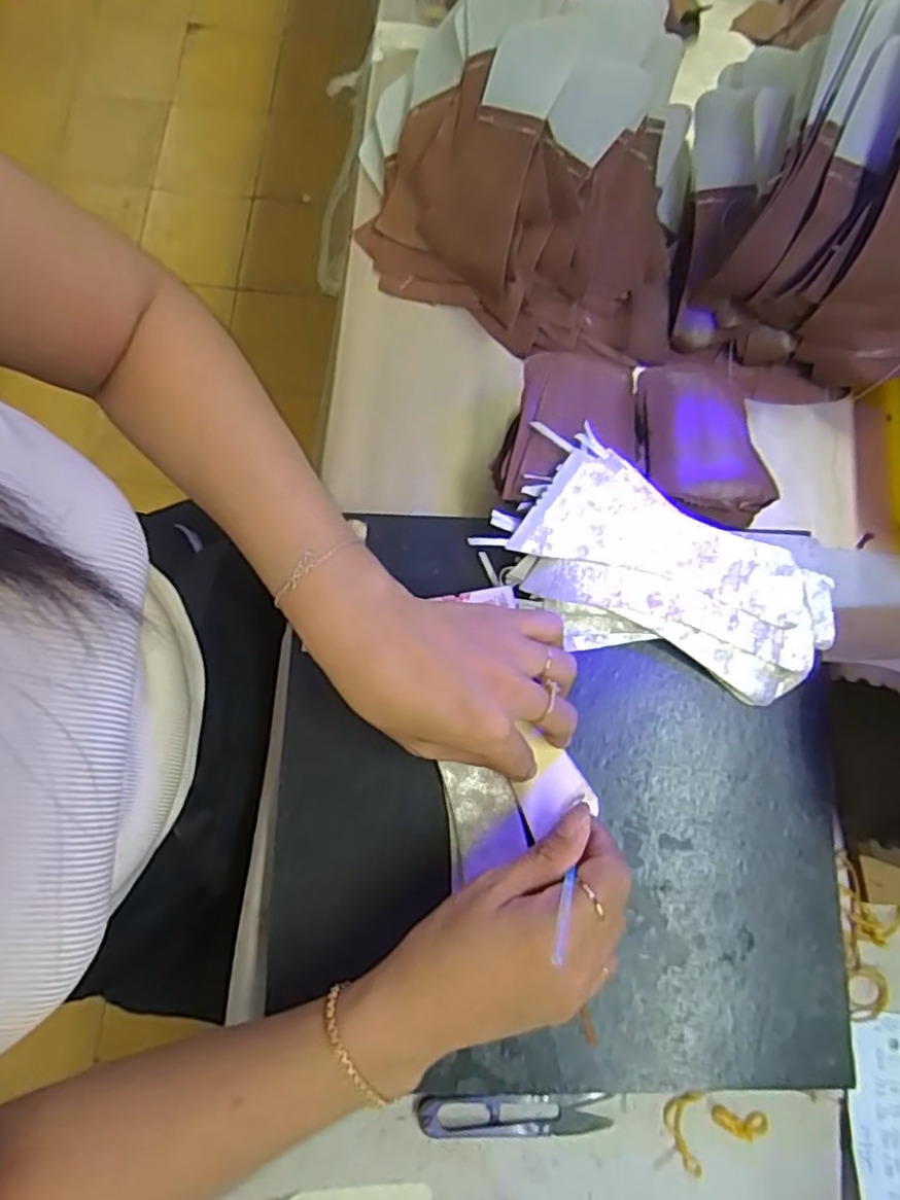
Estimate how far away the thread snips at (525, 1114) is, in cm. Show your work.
Opposite edges: (417, 1124), (610, 1117)
True size ≈ 10.1 cm
Apparent size = √((610 − 417)² + (1124 − 1117)²) = 193 px
Focal length ≈ 690 px
Distance from the camera = focal length × true size / apparent size = 690 × 10.1 / 193 = 36.1 cm
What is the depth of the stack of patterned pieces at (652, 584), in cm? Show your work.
Opposite edges: (524, 490), (814, 666)
True size ≈ 18.7 cm
Apparent size = √((814 − 524)² + (666 − 490)²) = 339 px
Distance from the camera = focal length × true size / apparent size = 690 × 18.7 / 339 = 38.1 cm
